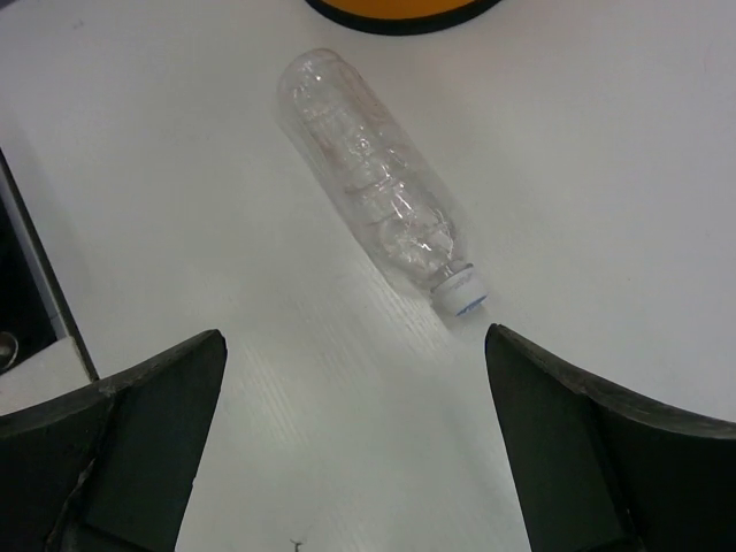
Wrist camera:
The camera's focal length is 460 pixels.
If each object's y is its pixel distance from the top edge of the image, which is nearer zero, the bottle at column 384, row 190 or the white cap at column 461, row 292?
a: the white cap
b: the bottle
b
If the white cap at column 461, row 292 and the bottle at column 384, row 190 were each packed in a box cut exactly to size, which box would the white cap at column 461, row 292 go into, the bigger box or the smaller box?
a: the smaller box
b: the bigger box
a
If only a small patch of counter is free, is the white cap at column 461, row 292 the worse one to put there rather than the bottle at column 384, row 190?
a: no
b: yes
a
